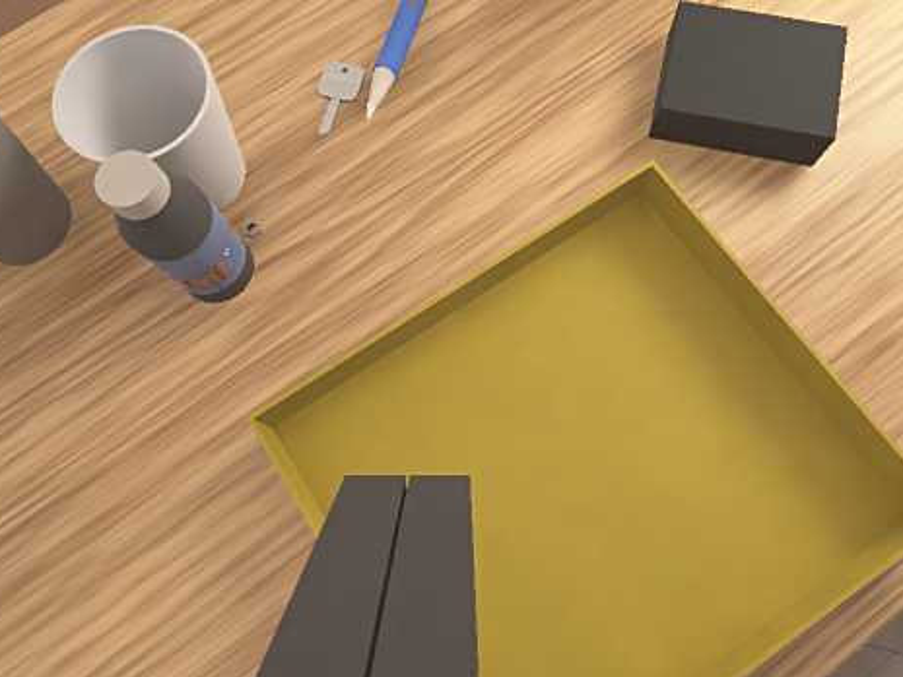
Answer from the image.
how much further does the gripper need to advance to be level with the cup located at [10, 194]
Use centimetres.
25.6 cm.
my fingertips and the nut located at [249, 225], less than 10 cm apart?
No.
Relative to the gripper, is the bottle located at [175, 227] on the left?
Yes.
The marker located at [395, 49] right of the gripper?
No.
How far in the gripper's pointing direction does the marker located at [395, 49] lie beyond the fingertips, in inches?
13.5 in.
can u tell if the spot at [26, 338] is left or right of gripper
Left.
